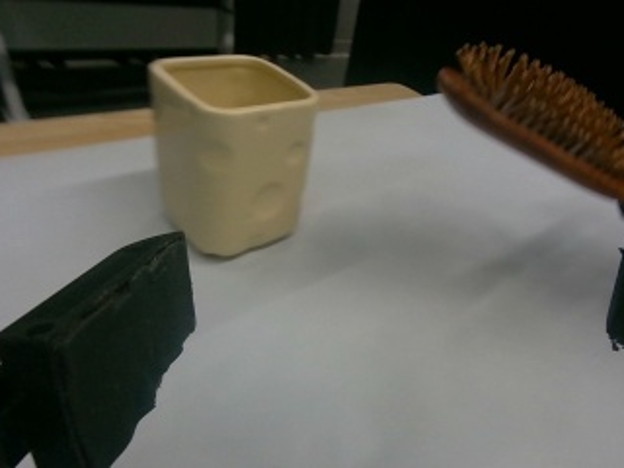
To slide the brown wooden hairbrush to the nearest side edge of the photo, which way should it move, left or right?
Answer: right
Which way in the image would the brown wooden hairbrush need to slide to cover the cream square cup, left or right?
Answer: left
